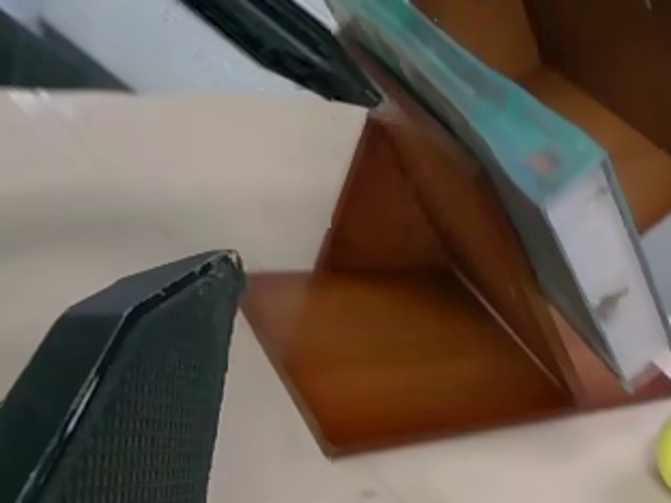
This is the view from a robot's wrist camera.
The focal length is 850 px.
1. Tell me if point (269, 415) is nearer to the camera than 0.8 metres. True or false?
True
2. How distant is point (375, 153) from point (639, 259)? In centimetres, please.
Roughly 22.5 centimetres
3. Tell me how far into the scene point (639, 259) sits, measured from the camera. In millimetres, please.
Roughly 352 millimetres
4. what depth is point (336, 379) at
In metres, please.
Roughly 0.481 metres
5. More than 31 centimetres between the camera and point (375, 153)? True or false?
True
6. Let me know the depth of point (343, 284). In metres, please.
Roughly 0.562 metres
